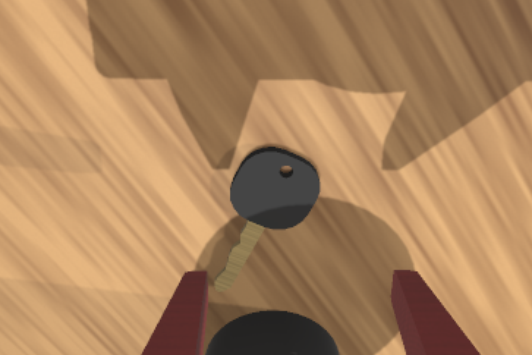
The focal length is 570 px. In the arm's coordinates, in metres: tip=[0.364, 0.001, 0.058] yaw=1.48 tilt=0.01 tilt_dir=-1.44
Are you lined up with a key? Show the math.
Key: pixel (267, 201)
Going straight down, the gripper lands at: (292, 199)
Offset right in the picture ≈ -0.008 m
Offset up in the picture ≈ -0.001 m
Picture right, in the arm's axes = (cos(yaw), sin(yaw)) = (cos(1.48), sin(1.48)) = (0.091, 0.996)
Picture up, in the arm's axes = (-sin(yaw), cos(yaw)) = (-0.996, 0.091)
Move = offset right × picture right + offset up × picture up = -0.008 × (0.091, 0.996) + (-0.001) × (-0.996, 0.091) = (0.000, -0.008) m
New position = tip + move = (0.364, 0.001) + (0.000, -0.008) = (0.364, -0.007) m
Distance to move = √(0.000² + (-0.008)²) = 0.008 m
Lined up (within 0.02 m)? 0.008 < 0.02, so yes
